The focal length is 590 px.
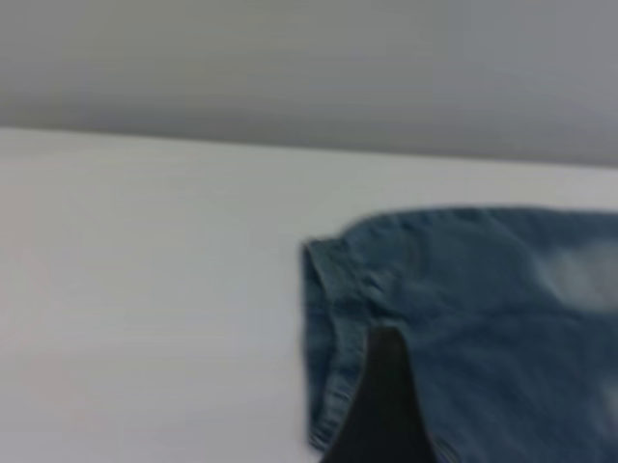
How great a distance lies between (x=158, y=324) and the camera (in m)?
0.522

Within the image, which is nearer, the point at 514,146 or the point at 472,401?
the point at 472,401

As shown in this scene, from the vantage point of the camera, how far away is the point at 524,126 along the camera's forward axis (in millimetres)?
754

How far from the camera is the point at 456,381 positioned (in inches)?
20.00

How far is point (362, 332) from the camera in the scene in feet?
1.728

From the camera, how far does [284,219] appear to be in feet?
2.024

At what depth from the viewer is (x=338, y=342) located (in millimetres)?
522

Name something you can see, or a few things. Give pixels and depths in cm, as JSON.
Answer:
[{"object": "pants", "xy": [483, 309], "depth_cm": 54.8}]

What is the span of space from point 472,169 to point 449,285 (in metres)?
0.195

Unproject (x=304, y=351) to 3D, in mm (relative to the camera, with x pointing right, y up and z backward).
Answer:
(-10, -99, -515)

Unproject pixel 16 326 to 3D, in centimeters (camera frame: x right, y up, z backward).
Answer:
(-24.9, -7.3, -49.8)

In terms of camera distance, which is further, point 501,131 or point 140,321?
point 501,131

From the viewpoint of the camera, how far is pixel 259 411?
0.475m

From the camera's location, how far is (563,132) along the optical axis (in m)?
0.766

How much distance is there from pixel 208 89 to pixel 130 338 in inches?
12.35

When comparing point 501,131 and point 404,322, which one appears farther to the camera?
point 501,131

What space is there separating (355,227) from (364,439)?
0.526m

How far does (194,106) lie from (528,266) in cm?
41.4
